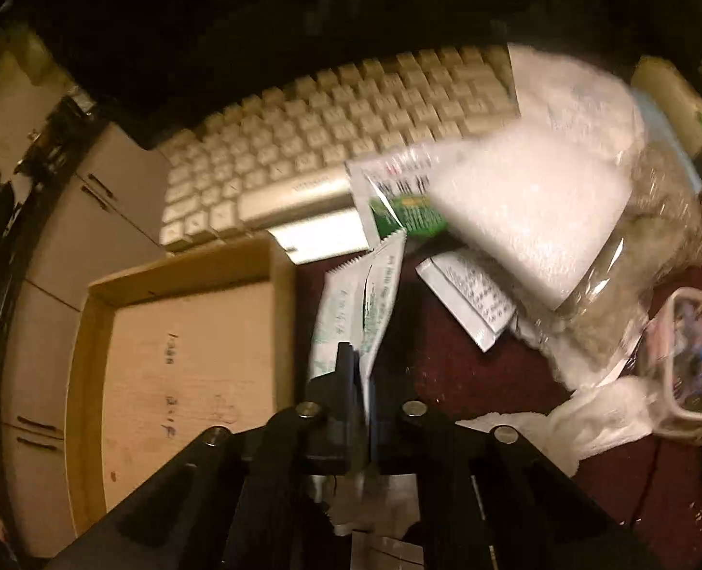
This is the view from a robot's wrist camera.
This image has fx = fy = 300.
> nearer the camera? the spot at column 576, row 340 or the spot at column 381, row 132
spot at column 576, row 340
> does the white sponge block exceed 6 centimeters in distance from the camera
Yes
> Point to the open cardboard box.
column 187, row 352
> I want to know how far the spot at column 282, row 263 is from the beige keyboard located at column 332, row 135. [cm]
9.7
